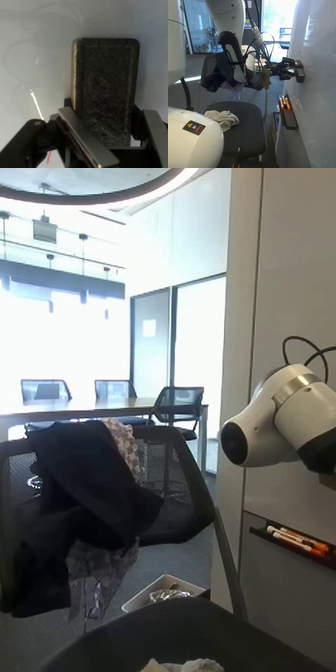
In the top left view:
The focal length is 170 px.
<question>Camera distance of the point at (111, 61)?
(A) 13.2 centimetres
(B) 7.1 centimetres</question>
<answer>(A) 13.2 centimetres</answer>
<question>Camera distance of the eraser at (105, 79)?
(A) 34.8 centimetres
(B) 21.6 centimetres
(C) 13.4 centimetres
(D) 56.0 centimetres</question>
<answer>(C) 13.4 centimetres</answer>
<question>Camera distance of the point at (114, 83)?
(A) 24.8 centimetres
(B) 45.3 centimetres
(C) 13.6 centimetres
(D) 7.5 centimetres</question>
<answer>(C) 13.6 centimetres</answer>
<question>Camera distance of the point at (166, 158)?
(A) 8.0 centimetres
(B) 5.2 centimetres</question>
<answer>(A) 8.0 centimetres</answer>
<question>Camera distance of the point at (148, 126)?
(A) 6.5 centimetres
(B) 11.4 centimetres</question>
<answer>(B) 11.4 centimetres</answer>
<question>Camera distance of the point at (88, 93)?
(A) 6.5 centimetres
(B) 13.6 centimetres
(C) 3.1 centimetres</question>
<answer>(B) 13.6 centimetres</answer>
